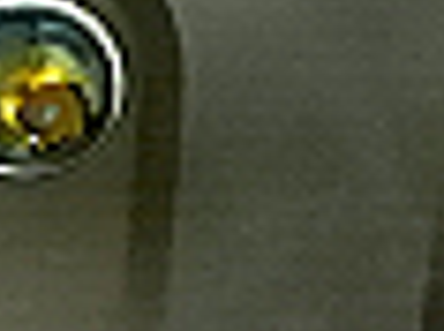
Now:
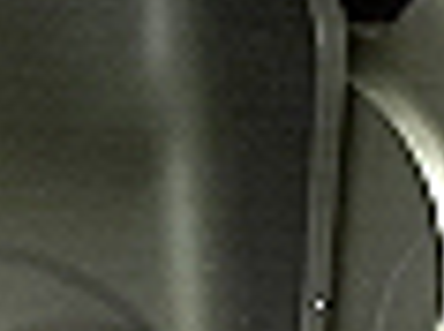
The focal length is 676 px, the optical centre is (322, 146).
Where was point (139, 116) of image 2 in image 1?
out of view
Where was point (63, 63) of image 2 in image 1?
out of view
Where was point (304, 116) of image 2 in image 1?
out of view
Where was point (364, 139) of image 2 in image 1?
out of view
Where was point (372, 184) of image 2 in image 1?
out of view
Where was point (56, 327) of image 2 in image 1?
out of view
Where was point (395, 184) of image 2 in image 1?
out of view
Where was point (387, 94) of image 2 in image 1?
out of view
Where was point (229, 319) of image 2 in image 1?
out of view
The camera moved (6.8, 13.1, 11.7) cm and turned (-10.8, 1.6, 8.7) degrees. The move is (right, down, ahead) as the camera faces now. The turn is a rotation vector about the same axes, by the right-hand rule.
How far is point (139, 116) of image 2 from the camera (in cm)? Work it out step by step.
Match in image 1: out of view, so can't triangulate
Estimated depth ~ 20.3 cm
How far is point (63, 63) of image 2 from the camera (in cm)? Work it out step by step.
Match in image 1: out of view, so can't triangulate
Estimated depth ~ 18.7 cm
